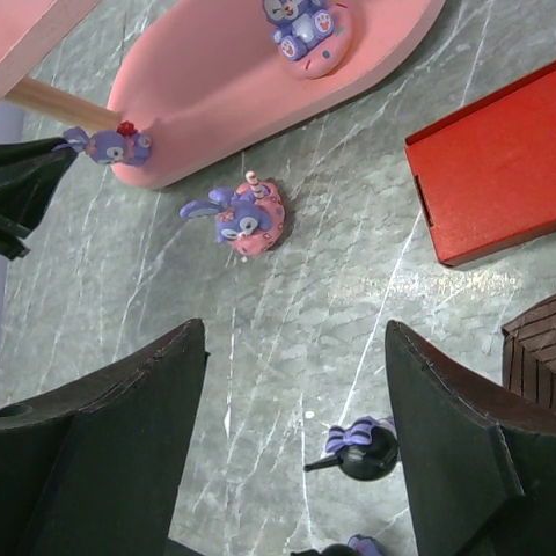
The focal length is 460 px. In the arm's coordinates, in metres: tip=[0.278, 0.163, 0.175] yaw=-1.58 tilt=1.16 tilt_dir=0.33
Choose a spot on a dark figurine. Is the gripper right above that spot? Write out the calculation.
Dark figurine: pixel (364, 451)
Spot straight below the gripper: (467, 341)
Offset right in the picture ≈ -0.041 m
Offset up in the picture ≈ -0.060 m
Picture right, in the arm's axes = (cos(yaw), sin(yaw)) = (cos(-1.58), sin(-1.58)) = (-0.009, -1.000)
Picture up, in the arm's axes = (-sin(yaw), cos(yaw)) = (1.000, -0.009)
Move = offset right × picture right + offset up × picture up = -0.041 × (-0.009, -1.000) + (-0.060) × (1.000, -0.009) = (-0.060, 0.042) m
New position = tip + move = (0.278, 0.163) + (-0.060, 0.042) = (0.218, 0.205) m
Distance to move = √((-0.060)² + 0.042²) = 0.073 m
Lined up (within 0.02 m)? 0.073 ≥ 0.02, so no
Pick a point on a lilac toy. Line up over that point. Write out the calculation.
Lilac toy: pixel (124, 145)
Spot straight below the gripper: (467, 341)
Offset right in the picture ≈ -0.283 m
Offset up in the picture ≈ 0.183 m
Picture right, in the arm's axes = (cos(yaw), sin(yaw)) = (cos(-1.58), sin(-1.58)) = (-0.009, -1.000)
Picture up, in the arm's axes = (-sin(yaw), cos(yaw)) = (1.000, -0.009)
Move = offset right × picture right + offset up × picture up = -0.283 × (-0.009, -1.000) + 0.183 × (1.000, -0.009) = (0.186, 0.281) m
New position = tip + move = (0.278, 0.163) + (0.186, 0.281) = (0.464, 0.444) m
Distance to move = √(0.186² + 0.281²) = 0.337 m
Already lined up (within 0.02 m)? 0.337 ≥ 0.02, so no
